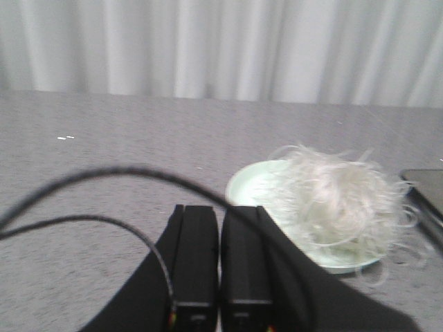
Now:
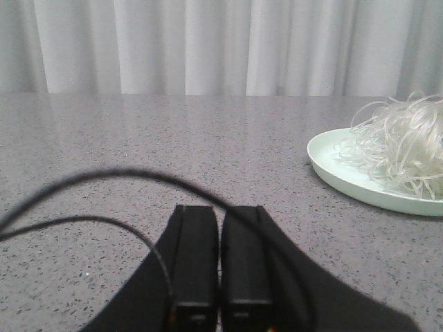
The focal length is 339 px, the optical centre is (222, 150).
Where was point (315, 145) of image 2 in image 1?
[235, 185]
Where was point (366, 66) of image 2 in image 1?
[291, 72]
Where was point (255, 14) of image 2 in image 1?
[183, 16]
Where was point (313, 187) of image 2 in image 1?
hidden
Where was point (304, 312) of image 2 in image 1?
on the gripper
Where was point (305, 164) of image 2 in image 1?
hidden
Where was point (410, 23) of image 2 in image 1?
[333, 34]
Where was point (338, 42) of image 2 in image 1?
[266, 49]
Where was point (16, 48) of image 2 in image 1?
out of view
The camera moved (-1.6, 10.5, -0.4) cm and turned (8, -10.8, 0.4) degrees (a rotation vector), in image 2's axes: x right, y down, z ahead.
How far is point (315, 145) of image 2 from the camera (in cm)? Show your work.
Match in image 1: (235, 185)
Lens distortion: small
Without the rotation = (235, 185) rotated by (-8, 10.8, -0.4) degrees = (302, 235)
Shift in y = 235 - 145 = 90 px
Pixels from centre = 235 - 150 = 85 px
Depth = (focal length · move down - pixels from centre · move ahead) / shift = (339 · 10.5 - 85 · (-0.4)) / 90 = (3559.5 - (-34)) / 90 = 3593.5 / 90 = 39.9 cm
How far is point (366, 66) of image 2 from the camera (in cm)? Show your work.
Match in image 1: (291, 72)
Lens distortion: small
Without the rotation = (291, 72) rotated by (-8, 10.8, -0.4) degrees = (358, 117)
Shift in y = 117 - 66 = 51 px
Pixels from centre = 117 - 150 = -33 px
Depth = (focal length · move down - pixels from centre · move ahead) / shift = (339 · 10.5 - (-33) · (-0.4)) / 51 = (3559.5 - 13.2) / 51 = 3546.3 / 51 = 69.5 cm
